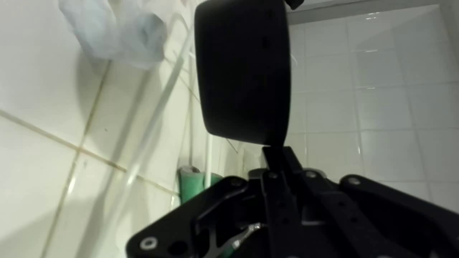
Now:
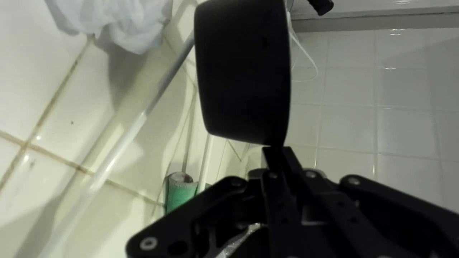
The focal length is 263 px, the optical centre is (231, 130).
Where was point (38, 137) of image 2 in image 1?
[86, 143]
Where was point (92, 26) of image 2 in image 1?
[111, 53]
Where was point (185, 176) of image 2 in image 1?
[192, 168]
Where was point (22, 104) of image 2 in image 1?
[73, 119]
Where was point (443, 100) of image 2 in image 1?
[413, 75]
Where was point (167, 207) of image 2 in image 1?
[182, 195]
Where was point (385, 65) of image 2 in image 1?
[358, 49]
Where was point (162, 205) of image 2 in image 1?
[177, 194]
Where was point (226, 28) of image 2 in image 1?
moved
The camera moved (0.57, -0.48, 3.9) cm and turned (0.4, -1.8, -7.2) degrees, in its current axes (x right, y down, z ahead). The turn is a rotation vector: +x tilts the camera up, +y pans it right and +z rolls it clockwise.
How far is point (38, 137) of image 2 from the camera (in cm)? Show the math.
Match in image 1: (86, 143)
Lens distortion: small
Corrected for the turn = (86, 143) rotated by (-0.4, 1.8, 7.2) degrees = (96, 127)
Parallax in x = 96 − 38 = 58 px
Pixels from centre = 96 − 231 = -135 px
Depth = (focal length × move right − pixels from centre × move ahead) ÷ parallax = (263 × 0.57 − (-135) × 3.9) ÷ 58 = (149.91 − (-526.5)) ÷ 58 = 676.41 ÷ 58 = 11.7 cm
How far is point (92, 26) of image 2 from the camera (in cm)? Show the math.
Match in image 1: (111, 53)
Lens distortion: small
Corrected for the turn = (111, 53) rotated by (-0.4, 1.8, 7.2) degrees = (131, 42)
Parallax in x = 131 − 92 = 39 px
Pixels from centre = 131 − 231 = -100 px
Depth = (focal length × move right − pixels from centre × move ahead) ÷ parallax = (263 × 0.57 − (-100) × 3.9) ÷ 39 = (149.91 − (-390)) ÷ 39 = 539.91 ÷ 39 = 13.8 cm
